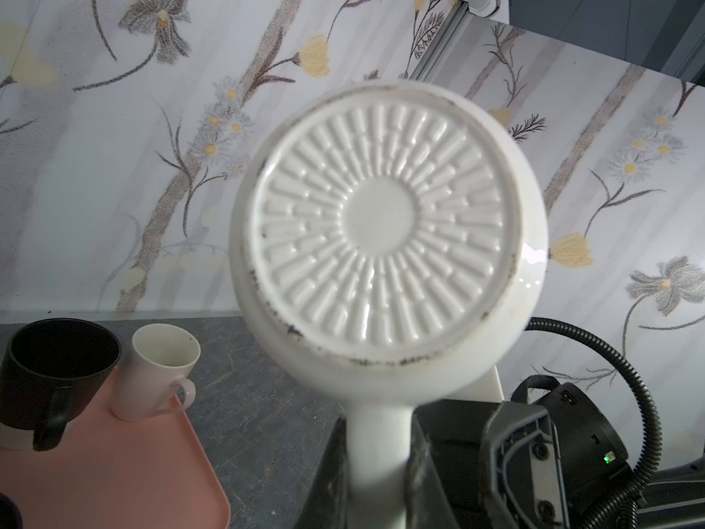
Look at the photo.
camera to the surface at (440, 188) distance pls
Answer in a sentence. That's 3.0 in.
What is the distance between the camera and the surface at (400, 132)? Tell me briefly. Depth: 3.2 in.
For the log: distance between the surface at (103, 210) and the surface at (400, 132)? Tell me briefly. Approximately 22.9 in.
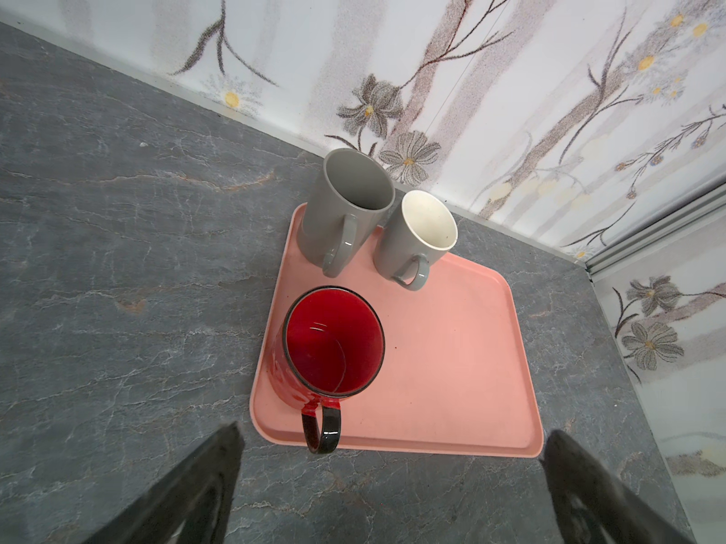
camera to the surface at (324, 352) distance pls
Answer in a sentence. That's 12.9 in.
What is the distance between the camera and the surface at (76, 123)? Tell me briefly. Depth: 13.6 in.
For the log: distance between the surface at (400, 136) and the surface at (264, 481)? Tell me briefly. Approximately 18.4 in.
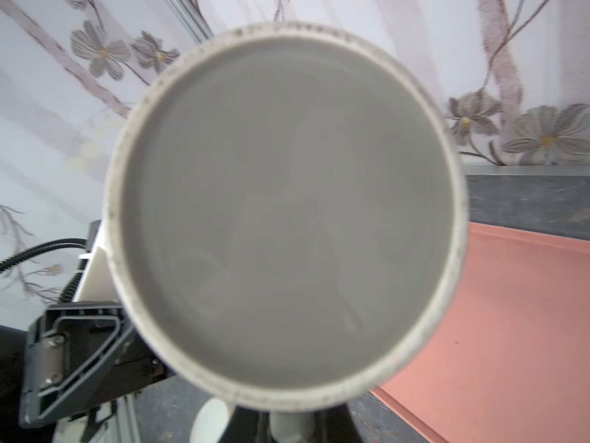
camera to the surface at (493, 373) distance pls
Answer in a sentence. That's 11.0 in.
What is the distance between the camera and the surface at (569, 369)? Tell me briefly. Depth: 9.9 in.
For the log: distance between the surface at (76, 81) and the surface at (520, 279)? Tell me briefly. Approximately 31.7 in.
